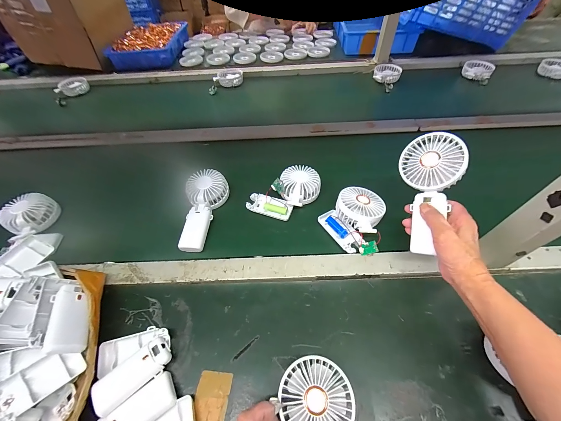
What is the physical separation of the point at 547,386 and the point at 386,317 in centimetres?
16.9

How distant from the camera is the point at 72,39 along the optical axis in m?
0.82

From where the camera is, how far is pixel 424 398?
30.6 centimetres

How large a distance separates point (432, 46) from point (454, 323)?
1.09m

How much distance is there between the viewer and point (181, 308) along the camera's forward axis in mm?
379

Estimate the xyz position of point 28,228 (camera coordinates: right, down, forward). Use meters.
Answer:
(-0.501, 0.036, 0.468)

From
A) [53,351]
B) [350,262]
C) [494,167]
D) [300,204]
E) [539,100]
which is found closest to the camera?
[53,351]

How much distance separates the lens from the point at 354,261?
1.362ft

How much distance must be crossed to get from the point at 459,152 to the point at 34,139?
1.05m

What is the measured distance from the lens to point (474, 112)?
2.776 feet

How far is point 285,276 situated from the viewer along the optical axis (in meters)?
0.41

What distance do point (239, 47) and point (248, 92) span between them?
264 millimetres

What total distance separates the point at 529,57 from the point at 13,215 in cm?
156.8

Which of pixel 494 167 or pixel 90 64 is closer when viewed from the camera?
pixel 494 167

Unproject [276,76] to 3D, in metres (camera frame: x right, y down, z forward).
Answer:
(-0.015, -0.507, 0.894)

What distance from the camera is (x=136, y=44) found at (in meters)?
0.88

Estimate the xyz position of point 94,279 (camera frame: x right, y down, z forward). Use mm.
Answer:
(-297, 110, 376)

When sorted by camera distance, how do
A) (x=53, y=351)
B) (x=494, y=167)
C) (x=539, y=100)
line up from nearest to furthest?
(x=53, y=351), (x=494, y=167), (x=539, y=100)

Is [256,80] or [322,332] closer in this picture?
[322,332]

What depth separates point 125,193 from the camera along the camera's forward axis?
0.73 meters

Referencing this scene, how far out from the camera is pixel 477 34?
0.84m

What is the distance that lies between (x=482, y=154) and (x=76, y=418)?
1006 millimetres

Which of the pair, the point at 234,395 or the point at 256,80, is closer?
the point at 234,395
